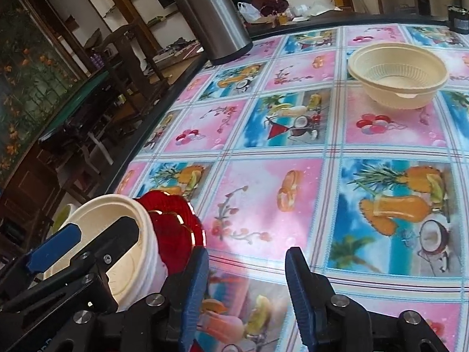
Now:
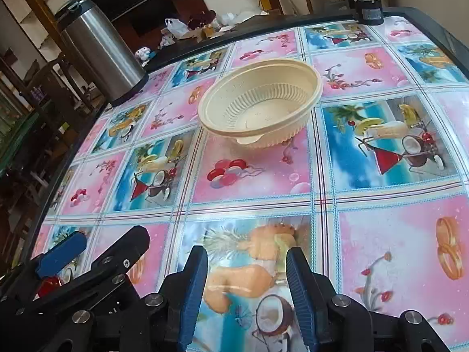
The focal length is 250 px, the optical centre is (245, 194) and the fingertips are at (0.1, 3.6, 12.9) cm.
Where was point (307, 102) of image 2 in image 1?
[442, 80]
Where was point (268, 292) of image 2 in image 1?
[427, 217]
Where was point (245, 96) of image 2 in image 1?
[379, 67]
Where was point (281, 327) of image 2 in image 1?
[440, 247]
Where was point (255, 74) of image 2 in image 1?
[387, 51]
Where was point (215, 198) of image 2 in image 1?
[369, 141]
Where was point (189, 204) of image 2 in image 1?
[343, 144]
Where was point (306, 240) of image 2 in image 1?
[450, 180]
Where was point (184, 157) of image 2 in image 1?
[327, 107]
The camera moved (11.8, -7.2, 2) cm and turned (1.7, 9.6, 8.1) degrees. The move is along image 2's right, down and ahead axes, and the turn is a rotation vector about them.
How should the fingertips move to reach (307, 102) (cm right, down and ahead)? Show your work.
In image 1: (442, 80)
Lens distortion: too large to triangulate
Estimated depth ≈ 21.9 cm
Right of the camera ≈ 5.9 cm
Down from the camera ≈ -8.7 cm
Offset = (right, down, depth) - fingertips = (5.9, -8.7, 21.9) - (0.1, 3.6, 12.9) = (5.8, -12.3, 9.0) cm
Is that point where the fingertips would close? no
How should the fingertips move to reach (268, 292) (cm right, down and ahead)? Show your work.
In image 1: (427, 217)
Lens distortion: too large to triangulate
Estimated depth ≈ 18.8 cm
Right of the camera ≈ 1.8 cm
Down from the camera ≈ 7.8 cm
Offset = (right, down, depth) - fingertips = (1.8, 7.8, 18.8) - (0.1, 3.6, 12.9) = (1.7, 4.2, 5.9) cm
Is that point where the fingertips would close? no
